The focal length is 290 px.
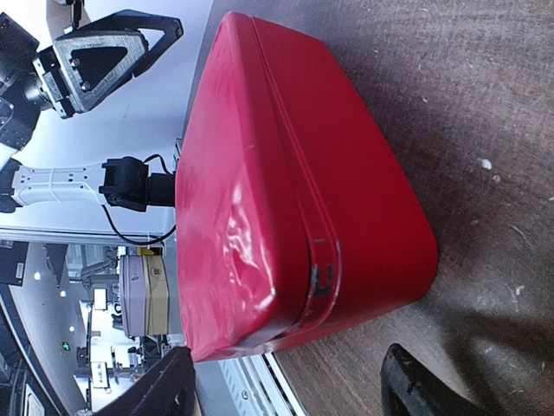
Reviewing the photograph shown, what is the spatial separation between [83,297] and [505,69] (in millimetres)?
4668

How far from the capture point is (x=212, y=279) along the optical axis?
11.5 centimetres

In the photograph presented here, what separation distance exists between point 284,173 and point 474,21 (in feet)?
0.327

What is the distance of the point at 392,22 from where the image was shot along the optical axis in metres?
0.122

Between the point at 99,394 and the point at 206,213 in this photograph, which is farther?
the point at 99,394

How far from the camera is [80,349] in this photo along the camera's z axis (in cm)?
328.3

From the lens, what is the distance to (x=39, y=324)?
3.002 m

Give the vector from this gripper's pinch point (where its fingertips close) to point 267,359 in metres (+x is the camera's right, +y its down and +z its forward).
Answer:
(-0.013, 0.071, 0.127)

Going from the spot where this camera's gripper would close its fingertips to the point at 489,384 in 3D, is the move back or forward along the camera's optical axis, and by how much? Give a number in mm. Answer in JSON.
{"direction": "back", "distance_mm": 19}

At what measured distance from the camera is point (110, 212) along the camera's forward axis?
0.698m

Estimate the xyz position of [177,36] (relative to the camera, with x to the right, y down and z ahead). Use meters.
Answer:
(-0.083, -0.135, 0.198)

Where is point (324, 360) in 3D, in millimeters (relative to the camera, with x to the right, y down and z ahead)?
(26, 93, 159)

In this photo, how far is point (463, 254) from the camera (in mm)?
93

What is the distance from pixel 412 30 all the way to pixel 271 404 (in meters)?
0.278

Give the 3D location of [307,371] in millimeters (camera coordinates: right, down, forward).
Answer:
(17, 109, 173)

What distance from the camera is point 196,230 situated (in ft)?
0.489

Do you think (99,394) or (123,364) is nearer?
(99,394)

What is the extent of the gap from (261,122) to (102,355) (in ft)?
12.248

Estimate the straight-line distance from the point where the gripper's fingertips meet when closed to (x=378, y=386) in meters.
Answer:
0.063

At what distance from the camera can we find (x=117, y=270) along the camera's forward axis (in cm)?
125.6

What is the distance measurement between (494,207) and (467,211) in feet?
0.038

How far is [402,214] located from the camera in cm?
9.9

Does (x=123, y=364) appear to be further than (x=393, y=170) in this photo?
Yes

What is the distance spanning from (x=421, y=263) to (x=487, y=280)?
26mm

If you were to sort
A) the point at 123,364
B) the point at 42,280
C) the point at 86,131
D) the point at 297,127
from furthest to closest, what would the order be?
the point at 42,280 > the point at 123,364 > the point at 86,131 > the point at 297,127

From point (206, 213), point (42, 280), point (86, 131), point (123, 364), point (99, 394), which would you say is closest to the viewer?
point (206, 213)

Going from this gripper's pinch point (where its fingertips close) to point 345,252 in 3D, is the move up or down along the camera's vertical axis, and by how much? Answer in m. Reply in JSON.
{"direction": "up", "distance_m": 0.042}
